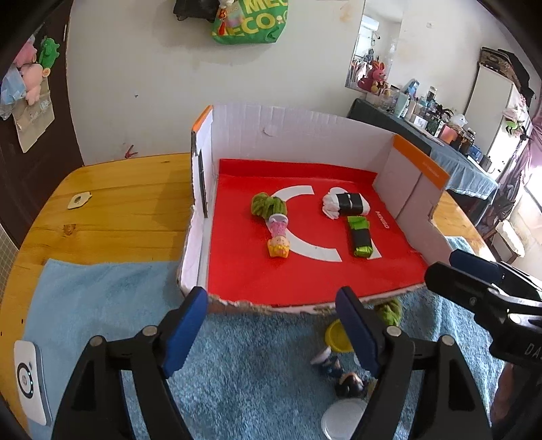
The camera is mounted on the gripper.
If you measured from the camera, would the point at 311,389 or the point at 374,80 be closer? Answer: point at 311,389
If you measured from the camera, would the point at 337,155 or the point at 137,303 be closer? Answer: point at 137,303
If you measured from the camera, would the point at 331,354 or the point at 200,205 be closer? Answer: point at 331,354
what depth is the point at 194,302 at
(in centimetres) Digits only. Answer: 9.2
